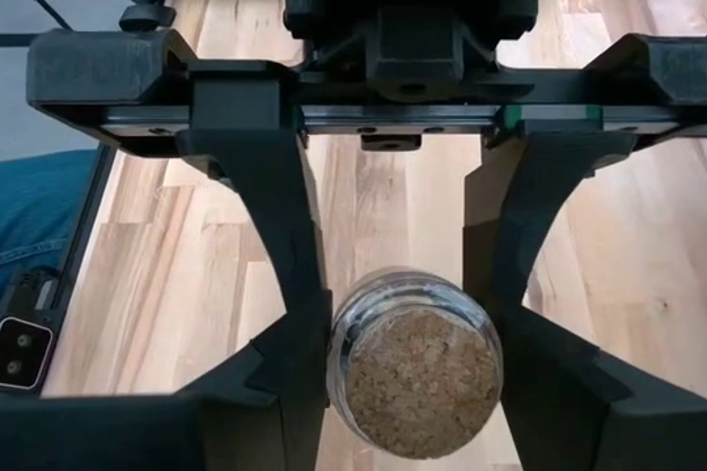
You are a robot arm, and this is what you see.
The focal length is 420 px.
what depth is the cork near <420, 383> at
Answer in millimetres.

83 mm

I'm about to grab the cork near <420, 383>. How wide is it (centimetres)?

3.0 cm

